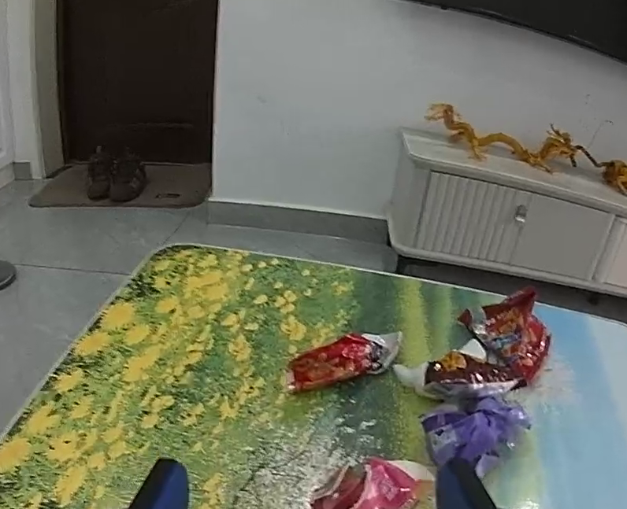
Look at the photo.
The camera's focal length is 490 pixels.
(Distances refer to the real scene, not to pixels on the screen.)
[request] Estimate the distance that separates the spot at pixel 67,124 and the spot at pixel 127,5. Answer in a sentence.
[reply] The distance separating the spot at pixel 67,124 and the spot at pixel 127,5 is roughly 0.69 m.
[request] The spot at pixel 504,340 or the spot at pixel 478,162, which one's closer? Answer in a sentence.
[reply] Comparing the spot at pixel 478,162 with the spot at pixel 504,340, the nearer to the camera is the spot at pixel 504,340.
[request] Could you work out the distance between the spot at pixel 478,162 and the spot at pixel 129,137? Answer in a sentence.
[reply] A straight line from the spot at pixel 478,162 to the spot at pixel 129,137 would be 1.67 m long.
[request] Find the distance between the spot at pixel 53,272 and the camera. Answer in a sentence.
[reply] Measured from the camera, the spot at pixel 53,272 is 1.35 m away.
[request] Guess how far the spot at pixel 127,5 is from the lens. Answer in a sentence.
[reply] The z-distance from the camera to the spot at pixel 127,5 is 1.92 m.
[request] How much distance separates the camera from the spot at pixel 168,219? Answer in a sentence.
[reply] Measured from the camera, the spot at pixel 168,219 is 1.72 m away.
